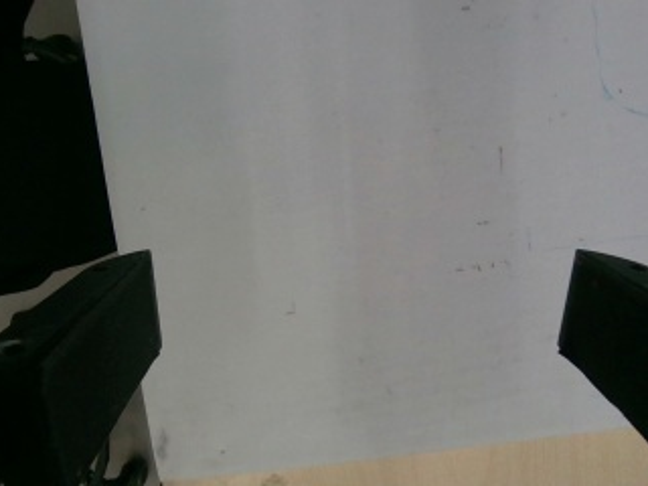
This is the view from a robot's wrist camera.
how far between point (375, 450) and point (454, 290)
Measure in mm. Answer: approximately 115 millimetres
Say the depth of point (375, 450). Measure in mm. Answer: approximately 282 millimetres
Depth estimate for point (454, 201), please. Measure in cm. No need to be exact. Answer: approximately 27 centimetres
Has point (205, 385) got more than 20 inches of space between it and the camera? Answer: no
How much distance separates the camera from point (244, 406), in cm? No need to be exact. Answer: approximately 28 centimetres
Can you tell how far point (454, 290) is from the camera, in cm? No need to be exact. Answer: approximately 27 centimetres
